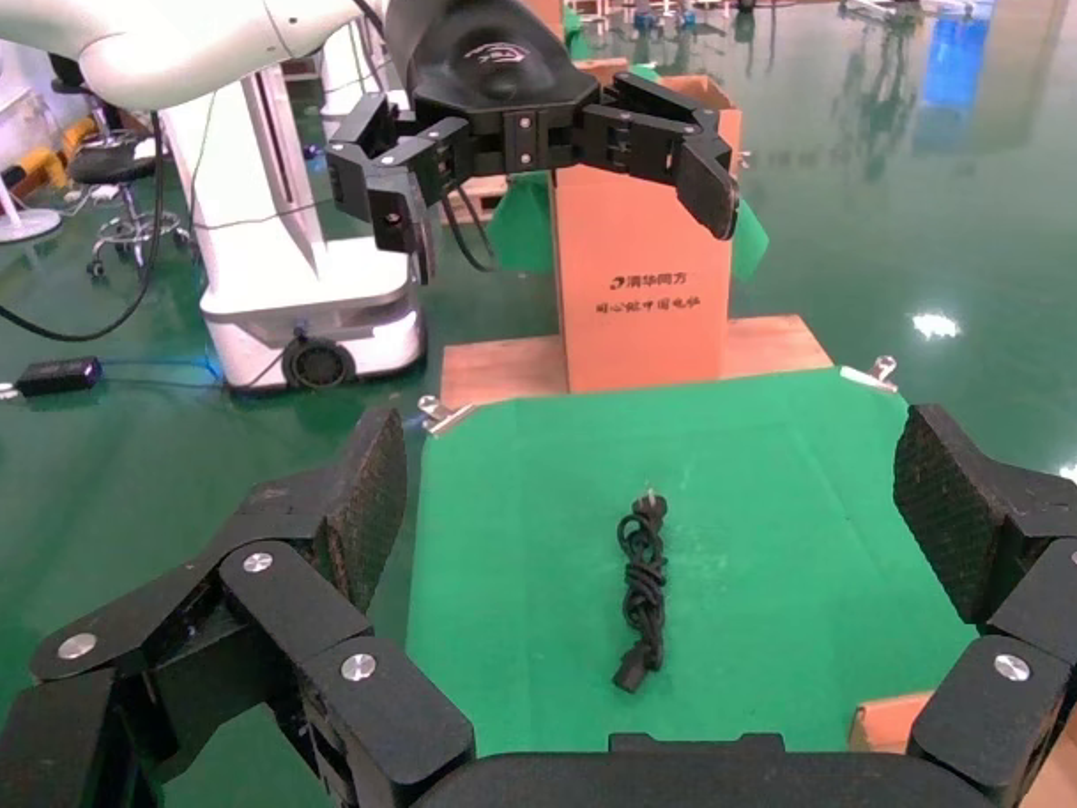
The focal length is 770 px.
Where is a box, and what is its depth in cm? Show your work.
Position in the image: (641, 260)
Opposite edges: (558, 280), (729, 271)
Size in the image = √((729 − 558)² + (280 − 271)²) = 171 px
Physical size ≈ 19.9 cm
Depth = focal length × physical size ÷ size in the image = 770 × 19.9 ÷ 171 = 89.6 cm
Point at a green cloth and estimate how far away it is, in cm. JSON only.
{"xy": [812, 626], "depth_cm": 66.6}
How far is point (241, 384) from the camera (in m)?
1.014
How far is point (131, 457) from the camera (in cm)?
91.3
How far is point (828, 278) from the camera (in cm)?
123.3
